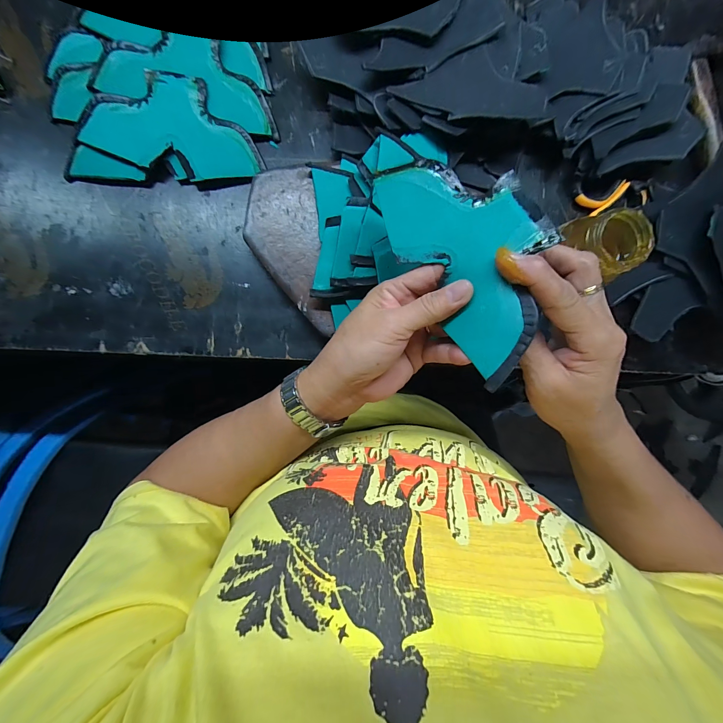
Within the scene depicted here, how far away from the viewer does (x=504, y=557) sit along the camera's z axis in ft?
0.583

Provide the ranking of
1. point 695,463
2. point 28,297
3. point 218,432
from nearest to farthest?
1. point 218,432
2. point 28,297
3. point 695,463

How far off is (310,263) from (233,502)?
0.750ft

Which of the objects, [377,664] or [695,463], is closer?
[377,664]

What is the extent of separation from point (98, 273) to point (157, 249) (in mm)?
63

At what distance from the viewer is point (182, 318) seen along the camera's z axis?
31.5cm

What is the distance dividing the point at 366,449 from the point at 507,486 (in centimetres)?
10.9

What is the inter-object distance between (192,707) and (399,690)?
80 mm

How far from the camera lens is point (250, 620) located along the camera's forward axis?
0.480ft

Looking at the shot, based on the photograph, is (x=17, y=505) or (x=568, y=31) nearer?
(x=568, y=31)

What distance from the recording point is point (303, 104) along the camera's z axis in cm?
32.8

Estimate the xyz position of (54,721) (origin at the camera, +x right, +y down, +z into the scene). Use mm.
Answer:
(-120, 141, 121)

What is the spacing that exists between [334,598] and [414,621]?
3.9cm

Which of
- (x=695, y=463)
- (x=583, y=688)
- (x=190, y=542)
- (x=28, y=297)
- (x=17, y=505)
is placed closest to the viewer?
(x=583, y=688)

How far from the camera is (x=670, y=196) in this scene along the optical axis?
1.086ft

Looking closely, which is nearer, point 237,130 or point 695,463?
point 237,130

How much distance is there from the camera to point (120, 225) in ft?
1.015

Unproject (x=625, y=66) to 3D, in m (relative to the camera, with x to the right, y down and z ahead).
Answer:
(0.272, -0.304, 0.320)

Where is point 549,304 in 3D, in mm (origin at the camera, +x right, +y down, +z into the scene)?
(114, -35, 189)

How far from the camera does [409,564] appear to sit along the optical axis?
167mm

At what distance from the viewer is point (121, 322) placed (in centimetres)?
31.0

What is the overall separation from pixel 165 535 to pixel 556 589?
0.773 feet

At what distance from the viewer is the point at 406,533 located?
0.182 meters
